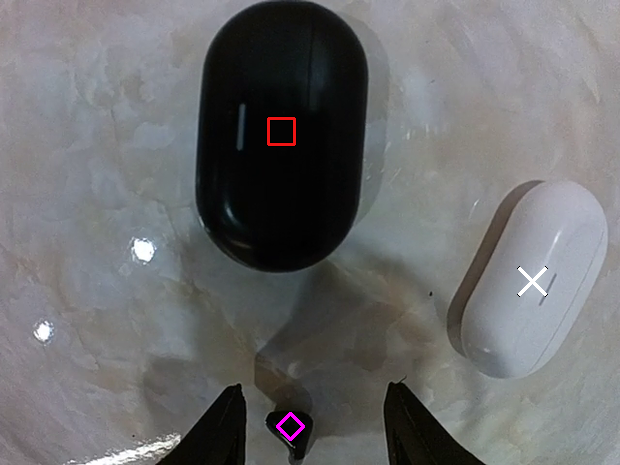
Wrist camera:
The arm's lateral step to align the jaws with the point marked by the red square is 0.007 metres left.
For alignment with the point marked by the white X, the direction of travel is right.
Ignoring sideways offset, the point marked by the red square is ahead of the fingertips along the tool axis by 0.006 metres.
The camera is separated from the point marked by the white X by 0.079 metres.
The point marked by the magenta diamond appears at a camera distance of 0.101 metres.
